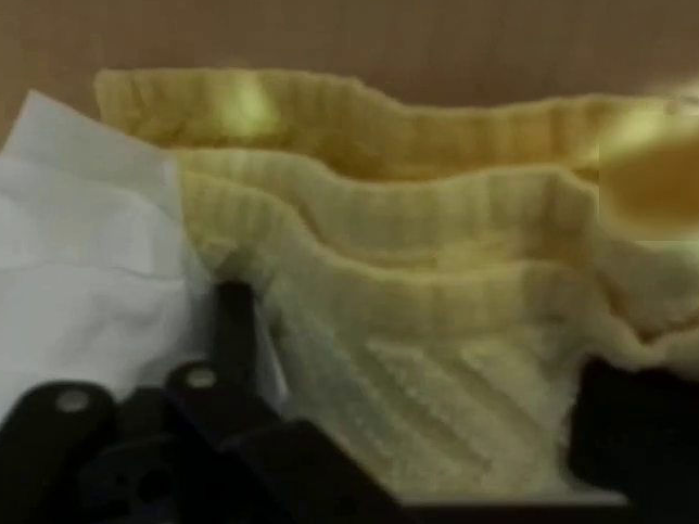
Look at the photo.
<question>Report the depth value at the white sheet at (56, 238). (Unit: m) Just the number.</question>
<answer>0.155</answer>
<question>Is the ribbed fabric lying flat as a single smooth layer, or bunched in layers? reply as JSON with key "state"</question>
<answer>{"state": "bunched in layers"}</answer>
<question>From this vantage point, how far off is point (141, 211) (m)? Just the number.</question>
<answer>0.156</answer>
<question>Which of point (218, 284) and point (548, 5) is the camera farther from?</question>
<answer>point (218, 284)</answer>
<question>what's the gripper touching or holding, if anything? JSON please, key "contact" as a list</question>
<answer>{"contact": ["pale yellow ribbed fabric"]}</answer>
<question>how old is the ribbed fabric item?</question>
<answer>Can't tell its age from a photo.</answer>
